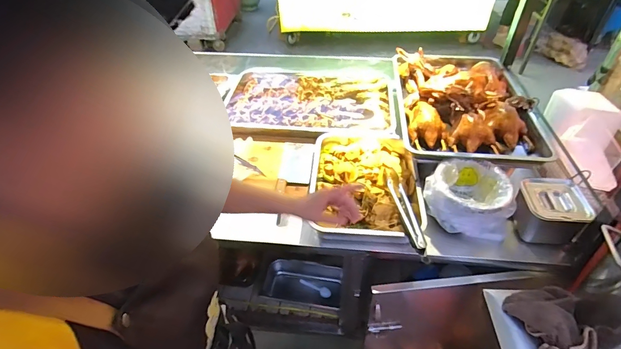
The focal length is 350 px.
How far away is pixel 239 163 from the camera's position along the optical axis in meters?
1.06

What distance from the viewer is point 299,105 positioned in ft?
4.22

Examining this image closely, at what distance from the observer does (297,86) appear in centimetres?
138.5

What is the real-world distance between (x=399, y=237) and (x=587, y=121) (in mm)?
614

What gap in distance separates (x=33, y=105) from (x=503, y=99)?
3.783ft

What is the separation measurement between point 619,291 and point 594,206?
0.23 meters

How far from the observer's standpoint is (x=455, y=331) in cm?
129.6

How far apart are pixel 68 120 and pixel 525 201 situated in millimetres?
924

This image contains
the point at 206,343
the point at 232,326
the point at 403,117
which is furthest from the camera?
the point at 403,117

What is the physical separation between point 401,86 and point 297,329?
95.5 cm

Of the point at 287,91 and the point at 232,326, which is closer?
the point at 232,326

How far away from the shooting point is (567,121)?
97.8 centimetres

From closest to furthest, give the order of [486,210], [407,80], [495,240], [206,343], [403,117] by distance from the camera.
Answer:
1. [206,343]
2. [486,210]
3. [495,240]
4. [403,117]
5. [407,80]

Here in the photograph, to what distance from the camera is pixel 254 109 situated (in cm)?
127.6

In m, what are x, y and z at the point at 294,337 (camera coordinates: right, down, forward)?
(-0.063, 0.658, 1.406)

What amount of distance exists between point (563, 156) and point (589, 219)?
24.3cm

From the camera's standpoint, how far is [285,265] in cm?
141.0

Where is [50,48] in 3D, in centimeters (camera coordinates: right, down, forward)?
(-24.2, -11.8, 33.1)

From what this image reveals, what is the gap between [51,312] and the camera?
31.6cm

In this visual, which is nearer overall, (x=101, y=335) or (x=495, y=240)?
(x=101, y=335)

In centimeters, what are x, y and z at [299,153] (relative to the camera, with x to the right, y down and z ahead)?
(-3.4, -7.0, 114.6)

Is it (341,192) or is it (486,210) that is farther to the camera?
(486,210)

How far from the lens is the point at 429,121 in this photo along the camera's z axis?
3.201 feet
